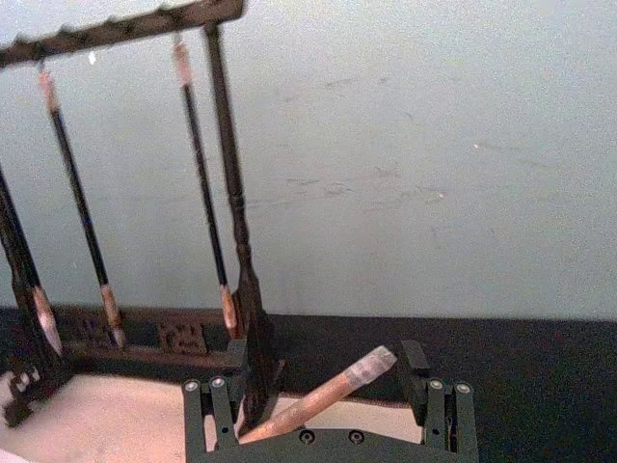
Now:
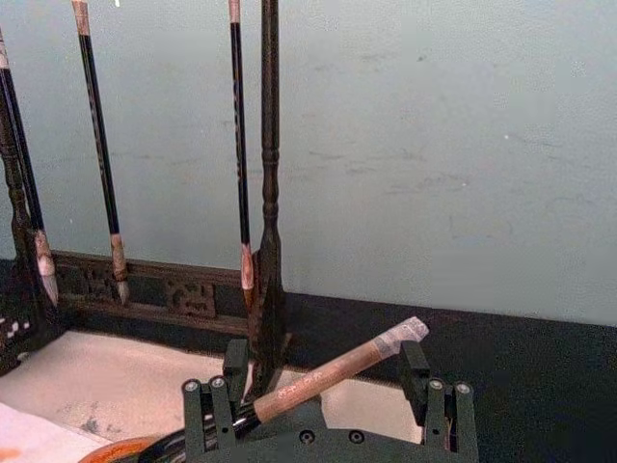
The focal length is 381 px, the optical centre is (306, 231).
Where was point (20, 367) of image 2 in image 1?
[31, 416]
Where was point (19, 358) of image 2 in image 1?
[30, 407]
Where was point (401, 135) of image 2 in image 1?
[373, 154]
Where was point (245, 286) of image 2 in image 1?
[229, 325]
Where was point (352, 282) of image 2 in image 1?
[345, 299]
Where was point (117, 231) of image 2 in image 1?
[106, 283]
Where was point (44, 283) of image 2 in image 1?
[47, 335]
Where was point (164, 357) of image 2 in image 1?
[166, 394]
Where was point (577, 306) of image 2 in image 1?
[569, 303]
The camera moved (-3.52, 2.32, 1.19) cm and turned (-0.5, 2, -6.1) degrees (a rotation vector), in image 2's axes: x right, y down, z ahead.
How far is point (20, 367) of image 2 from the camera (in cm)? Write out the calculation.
Match in image 1: (31, 416)
Lens distortion: small
With the camera's turn undone = (31, 416) rotated by (0.5, -2, 6.1) degrees = (-7, 385)
Shift in x = -7 - 20 = -27 px
Pixels from centre = -7 - 306 = -313 px
Depth = (focal length * move right - pixels from centre * move ahead) / shift = (381 * (-3.52) - (-313) * 1.19) / (-27) = (-1341.12 - (-372.47)) / (-27) = -968.65 / (-27) = 35.9 cm
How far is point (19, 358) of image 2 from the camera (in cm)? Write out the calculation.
Match in image 1: (30, 407)
Lens distortion: small
With the camera's turn undone = (30, 407) rotated by (0.5, -2, 6.1) degrees = (-7, 376)
Shift in x = -7 - 19 = -26 px
Pixels from centre = -7 - 306 = -313 px
Depth = (focal length * move right - pixels from centre * move ahead) / shift = (381 * (-3.52) - (-313) * 1.19) / (-26) = (-1341.12 - (-372.47)) / (-26) = -968.65 / (-26) = 37.3 cm
